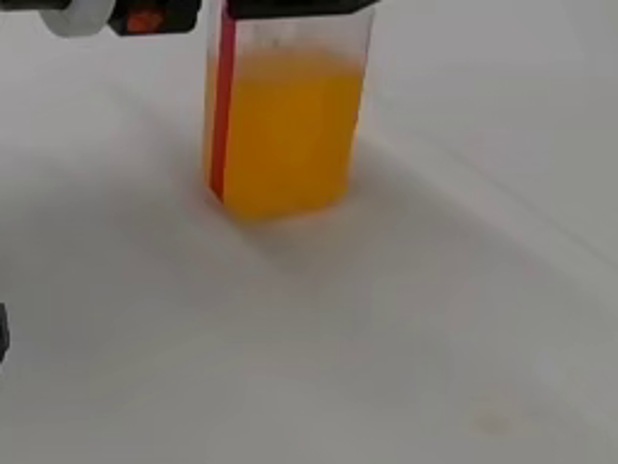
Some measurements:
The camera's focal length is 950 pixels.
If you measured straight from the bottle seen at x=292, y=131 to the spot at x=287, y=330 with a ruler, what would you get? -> I'd say 7.4 cm.
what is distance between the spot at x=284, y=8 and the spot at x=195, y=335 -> 11.0 cm
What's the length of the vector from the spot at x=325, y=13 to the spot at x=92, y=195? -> The distance is about 12.0 cm.
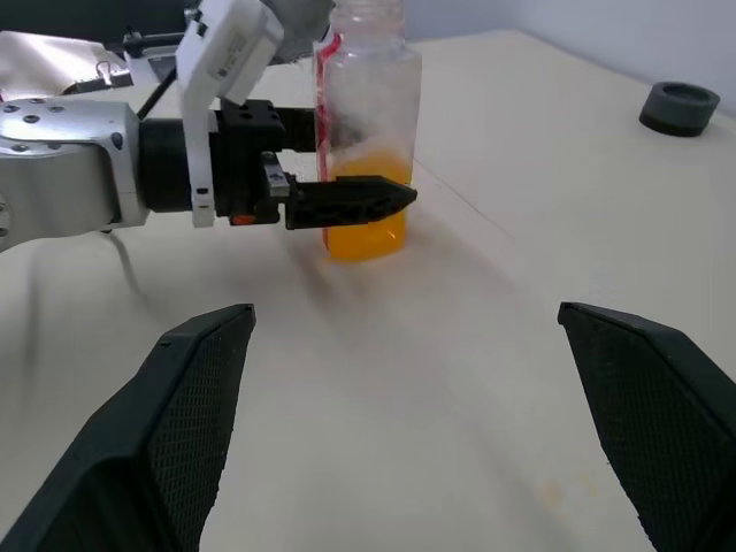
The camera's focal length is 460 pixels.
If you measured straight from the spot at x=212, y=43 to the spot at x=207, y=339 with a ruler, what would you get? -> I'd say 15.2 cm.
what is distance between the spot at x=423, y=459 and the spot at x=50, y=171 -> 21.0 cm
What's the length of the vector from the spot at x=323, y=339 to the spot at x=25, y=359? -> The distance is about 16.2 cm.
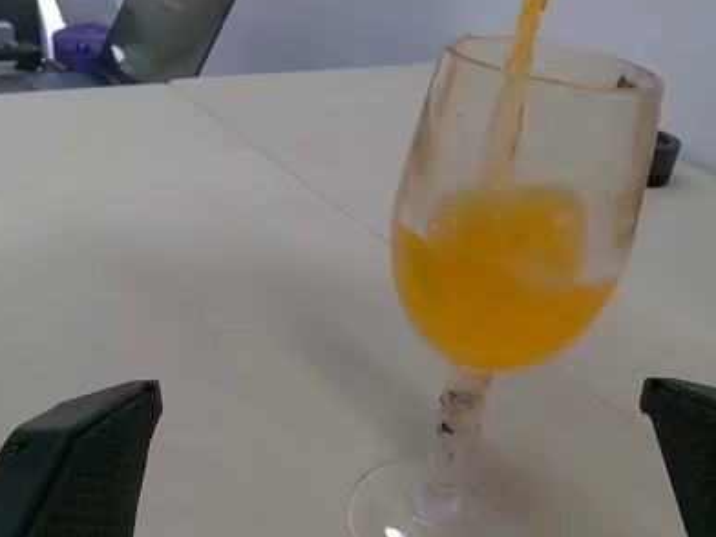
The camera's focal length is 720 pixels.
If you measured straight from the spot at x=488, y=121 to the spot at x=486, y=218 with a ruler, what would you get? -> I'd say 2.3 cm.
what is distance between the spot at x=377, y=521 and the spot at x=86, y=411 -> 19.8 cm
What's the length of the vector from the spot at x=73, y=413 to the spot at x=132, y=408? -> The distance is about 1.0 cm.
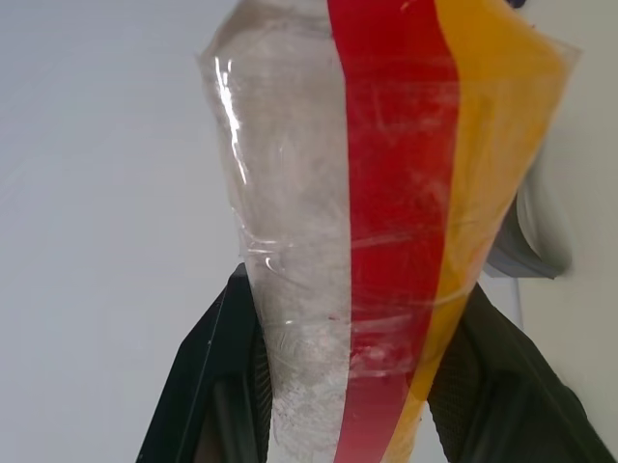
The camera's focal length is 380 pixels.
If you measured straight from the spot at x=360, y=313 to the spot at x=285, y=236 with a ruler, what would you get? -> I'd say 1.8 cm.
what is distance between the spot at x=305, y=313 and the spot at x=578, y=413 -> 4.7 cm
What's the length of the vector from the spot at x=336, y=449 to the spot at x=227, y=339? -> The distance is about 4.3 cm.
